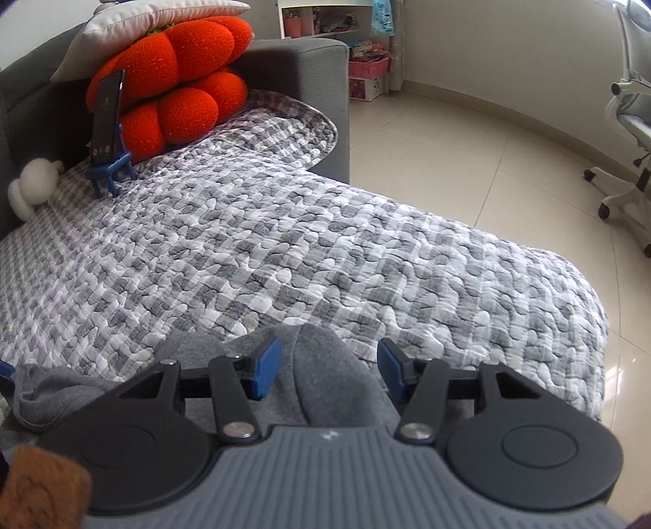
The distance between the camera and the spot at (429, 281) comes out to 9 in.
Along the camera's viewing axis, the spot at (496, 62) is 48 in out.
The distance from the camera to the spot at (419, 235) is 11 in.
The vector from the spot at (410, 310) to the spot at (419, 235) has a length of 3 in.
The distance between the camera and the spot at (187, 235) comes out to 12 in.
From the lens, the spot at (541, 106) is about 49 in away.
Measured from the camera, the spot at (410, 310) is 9 in away.
